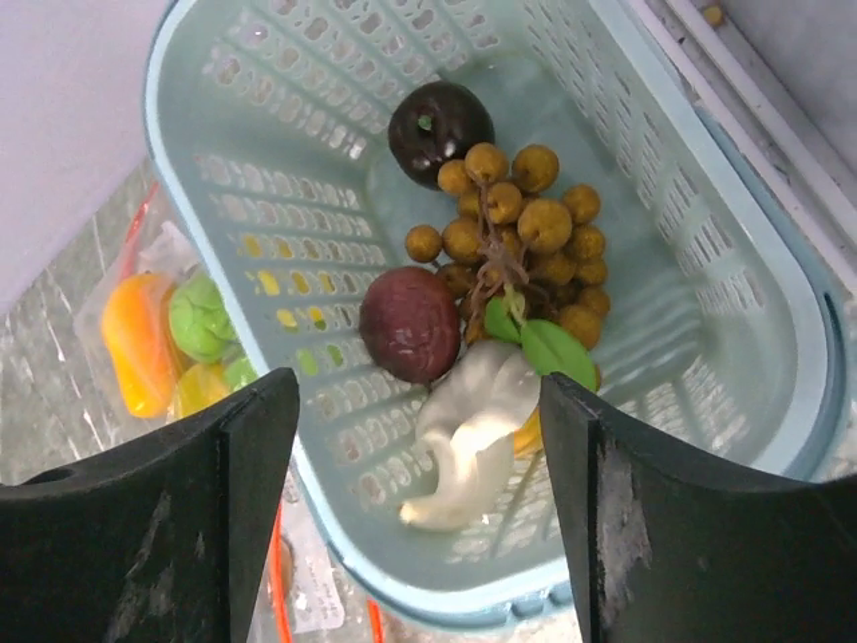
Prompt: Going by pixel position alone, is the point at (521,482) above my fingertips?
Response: no

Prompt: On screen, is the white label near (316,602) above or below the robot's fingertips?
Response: below

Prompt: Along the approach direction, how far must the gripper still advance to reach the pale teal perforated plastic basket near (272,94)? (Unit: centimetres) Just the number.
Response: 19.8

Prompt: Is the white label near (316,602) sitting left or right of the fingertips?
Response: left

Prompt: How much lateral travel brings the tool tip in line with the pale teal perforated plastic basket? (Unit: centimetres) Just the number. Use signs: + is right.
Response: -9.0

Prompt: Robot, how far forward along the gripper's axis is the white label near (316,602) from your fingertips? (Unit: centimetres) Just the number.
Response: 1.0

